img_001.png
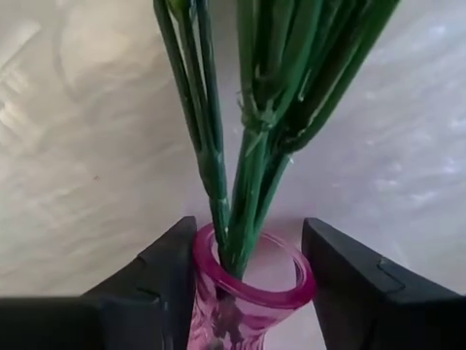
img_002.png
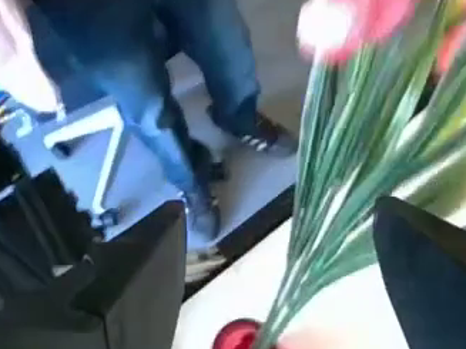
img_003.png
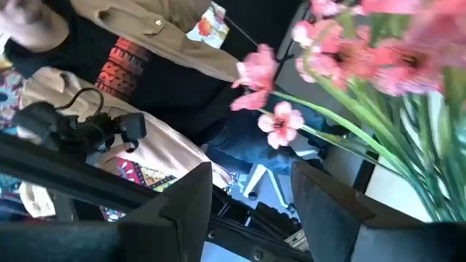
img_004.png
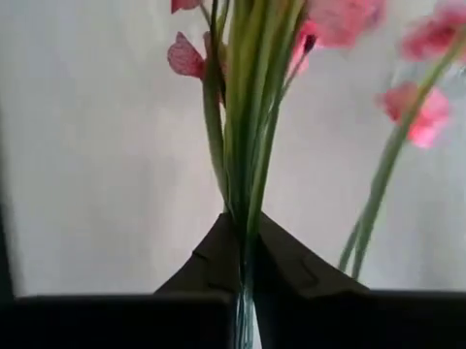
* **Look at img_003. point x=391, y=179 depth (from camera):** 38.7 cm.
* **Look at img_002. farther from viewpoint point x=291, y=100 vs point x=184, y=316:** Point x=291, y=100.
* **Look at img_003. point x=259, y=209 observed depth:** 56.9 cm.
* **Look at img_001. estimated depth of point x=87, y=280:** 13.3 cm.
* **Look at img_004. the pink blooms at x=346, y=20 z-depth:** 39.6 cm.
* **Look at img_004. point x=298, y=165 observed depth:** 33.4 cm.
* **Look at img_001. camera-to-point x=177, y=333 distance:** 6.3 cm.
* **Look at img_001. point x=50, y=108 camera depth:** 9.7 cm.
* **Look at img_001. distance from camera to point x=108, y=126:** 10.0 cm.
